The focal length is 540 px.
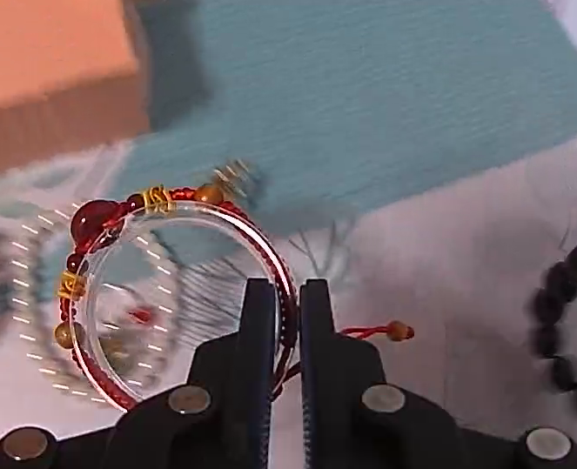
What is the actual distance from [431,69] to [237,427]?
0.698 feet

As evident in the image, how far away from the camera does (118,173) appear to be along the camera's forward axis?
0.691ft

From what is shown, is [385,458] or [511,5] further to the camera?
[511,5]

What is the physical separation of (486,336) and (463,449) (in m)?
0.142

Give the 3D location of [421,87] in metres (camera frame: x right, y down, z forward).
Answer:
(0.064, -0.069, 0.241)

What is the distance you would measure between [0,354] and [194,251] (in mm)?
87

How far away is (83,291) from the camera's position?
0.466ft

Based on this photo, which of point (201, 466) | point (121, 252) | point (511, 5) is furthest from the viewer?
point (511, 5)

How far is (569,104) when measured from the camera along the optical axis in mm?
250

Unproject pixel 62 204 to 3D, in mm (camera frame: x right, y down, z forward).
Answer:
(-91, -10, 203)

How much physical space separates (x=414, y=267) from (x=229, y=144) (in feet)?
0.299

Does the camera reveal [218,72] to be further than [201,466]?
Yes

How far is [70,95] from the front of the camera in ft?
0.583

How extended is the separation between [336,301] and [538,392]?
0.305 feet

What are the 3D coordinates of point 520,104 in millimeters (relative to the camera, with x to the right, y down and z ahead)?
(117, -62, 245)

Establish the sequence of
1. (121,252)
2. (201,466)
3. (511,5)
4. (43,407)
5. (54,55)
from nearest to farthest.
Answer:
(201,466) → (43,407) → (121,252) → (54,55) → (511,5)

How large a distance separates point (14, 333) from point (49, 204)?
5.5cm

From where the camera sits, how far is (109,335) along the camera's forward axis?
0.188 m

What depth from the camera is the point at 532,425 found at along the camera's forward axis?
191mm

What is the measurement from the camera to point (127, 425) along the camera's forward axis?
7.7 cm

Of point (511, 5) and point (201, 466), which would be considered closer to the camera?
point (201, 466)

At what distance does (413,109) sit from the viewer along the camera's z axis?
0.776 feet

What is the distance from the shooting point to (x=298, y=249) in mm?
208
